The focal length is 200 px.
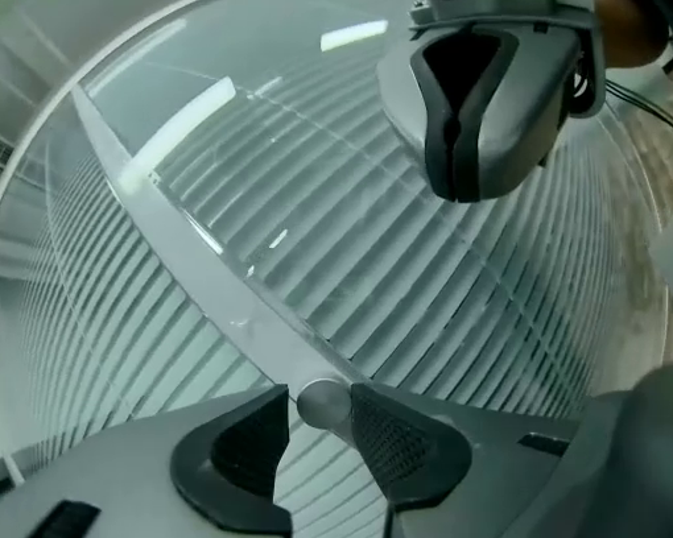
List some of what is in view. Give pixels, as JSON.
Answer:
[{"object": "clear round plastic tilt wand", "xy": [244, 307]}]

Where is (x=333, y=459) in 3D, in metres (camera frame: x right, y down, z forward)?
(0.002, 0.176, 0.138)

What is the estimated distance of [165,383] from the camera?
0.425 ft

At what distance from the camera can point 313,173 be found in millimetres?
185

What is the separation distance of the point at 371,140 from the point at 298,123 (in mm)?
83

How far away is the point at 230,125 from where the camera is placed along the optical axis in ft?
0.63

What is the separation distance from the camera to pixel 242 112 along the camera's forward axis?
7.76 inches

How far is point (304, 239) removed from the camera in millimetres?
170

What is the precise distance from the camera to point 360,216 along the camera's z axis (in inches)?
7.10

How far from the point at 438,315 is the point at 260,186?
0.670 ft

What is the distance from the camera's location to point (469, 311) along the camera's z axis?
0.575 feet

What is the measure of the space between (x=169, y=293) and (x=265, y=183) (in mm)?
139

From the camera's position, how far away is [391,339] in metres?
0.16

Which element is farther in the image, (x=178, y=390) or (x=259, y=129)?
(x=259, y=129)

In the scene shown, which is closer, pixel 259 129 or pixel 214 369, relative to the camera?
pixel 214 369

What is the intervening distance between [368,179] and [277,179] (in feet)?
0.29

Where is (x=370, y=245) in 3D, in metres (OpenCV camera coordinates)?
(0.029, -0.020, 0.175)
